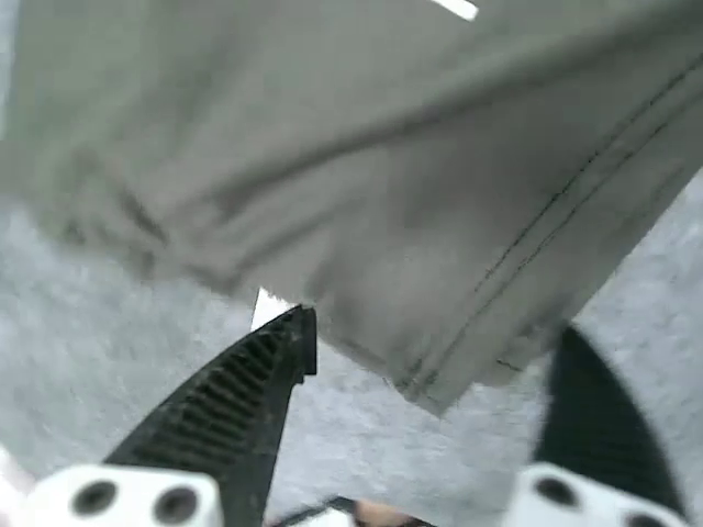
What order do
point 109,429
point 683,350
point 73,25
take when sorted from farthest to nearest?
point 109,429 → point 683,350 → point 73,25

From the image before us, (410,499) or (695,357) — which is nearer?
(695,357)

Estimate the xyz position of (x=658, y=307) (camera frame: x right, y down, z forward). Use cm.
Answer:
(11.6, 1.9, 18.5)

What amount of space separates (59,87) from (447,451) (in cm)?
21.7

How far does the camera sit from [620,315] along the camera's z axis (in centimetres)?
18.8

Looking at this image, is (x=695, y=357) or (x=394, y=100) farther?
(x=695, y=357)

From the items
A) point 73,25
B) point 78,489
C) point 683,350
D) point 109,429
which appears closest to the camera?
point 78,489

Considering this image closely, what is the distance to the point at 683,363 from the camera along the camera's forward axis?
7.95 inches

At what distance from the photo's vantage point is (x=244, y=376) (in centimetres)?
10.6

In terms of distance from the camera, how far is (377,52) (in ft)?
0.44

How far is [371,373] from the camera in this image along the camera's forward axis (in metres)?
0.21

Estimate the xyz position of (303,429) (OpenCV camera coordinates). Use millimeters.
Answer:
(-20, 82, 236)

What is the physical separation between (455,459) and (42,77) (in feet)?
0.75

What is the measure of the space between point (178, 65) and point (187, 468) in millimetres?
107

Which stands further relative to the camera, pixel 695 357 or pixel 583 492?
pixel 695 357

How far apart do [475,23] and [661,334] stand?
5.57 inches

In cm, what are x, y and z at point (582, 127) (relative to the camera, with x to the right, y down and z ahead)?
(6.7, -3.6, 14.1)

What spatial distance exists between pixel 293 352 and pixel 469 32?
9.4cm

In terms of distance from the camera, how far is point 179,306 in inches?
7.67

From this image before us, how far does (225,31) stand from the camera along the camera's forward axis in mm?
134

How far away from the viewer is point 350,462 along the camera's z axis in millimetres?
250

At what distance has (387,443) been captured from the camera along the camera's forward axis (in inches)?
9.43

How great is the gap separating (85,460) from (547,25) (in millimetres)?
277
